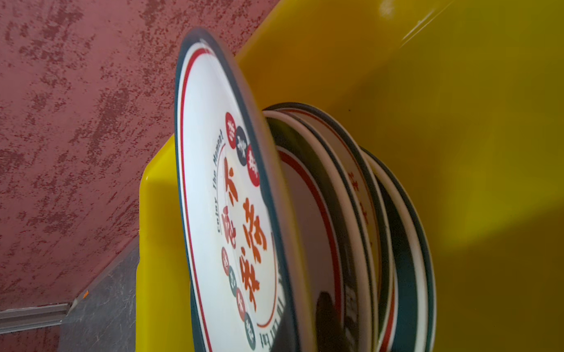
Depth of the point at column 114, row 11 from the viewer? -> 21.9 cm
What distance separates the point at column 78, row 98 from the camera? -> 27.5 cm
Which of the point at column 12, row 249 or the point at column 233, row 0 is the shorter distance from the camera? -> the point at column 233, row 0
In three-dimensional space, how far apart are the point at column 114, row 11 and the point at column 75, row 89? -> 8.9 cm
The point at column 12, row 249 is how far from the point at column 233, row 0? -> 51.1 cm
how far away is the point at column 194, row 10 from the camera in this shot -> 23.2 cm
